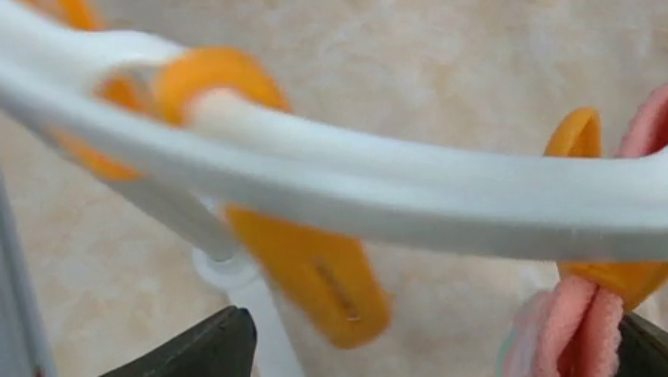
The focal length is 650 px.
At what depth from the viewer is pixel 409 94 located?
21.07 inches

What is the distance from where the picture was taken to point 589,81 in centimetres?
51.4

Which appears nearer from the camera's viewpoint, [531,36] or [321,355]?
[321,355]

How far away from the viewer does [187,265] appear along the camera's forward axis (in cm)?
52.3

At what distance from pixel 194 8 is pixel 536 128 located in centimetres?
31.0

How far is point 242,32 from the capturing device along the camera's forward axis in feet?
1.887

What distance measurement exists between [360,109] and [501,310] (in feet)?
0.654

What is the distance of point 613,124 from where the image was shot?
0.500 metres

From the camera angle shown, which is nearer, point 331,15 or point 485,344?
point 485,344

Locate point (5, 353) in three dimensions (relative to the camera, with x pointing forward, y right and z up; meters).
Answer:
(0.535, -0.257, -0.132)

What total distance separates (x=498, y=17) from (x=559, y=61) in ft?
0.212

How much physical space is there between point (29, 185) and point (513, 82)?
0.406m

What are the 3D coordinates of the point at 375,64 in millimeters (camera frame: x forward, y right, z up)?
(547, 36, 102)

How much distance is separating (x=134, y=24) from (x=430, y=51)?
0.255m

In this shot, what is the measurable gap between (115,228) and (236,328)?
42.7 centimetres

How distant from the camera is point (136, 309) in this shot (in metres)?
0.520

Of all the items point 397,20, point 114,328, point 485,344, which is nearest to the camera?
point 485,344

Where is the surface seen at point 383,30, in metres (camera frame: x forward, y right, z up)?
(0.555, 0.044, 0.133)

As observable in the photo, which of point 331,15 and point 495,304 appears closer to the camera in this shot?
point 495,304

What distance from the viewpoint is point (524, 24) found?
537 millimetres

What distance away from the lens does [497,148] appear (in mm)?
510

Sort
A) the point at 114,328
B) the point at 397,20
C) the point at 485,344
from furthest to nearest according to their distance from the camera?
the point at 397,20, the point at 114,328, the point at 485,344

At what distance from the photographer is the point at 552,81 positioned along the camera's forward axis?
0.519 metres
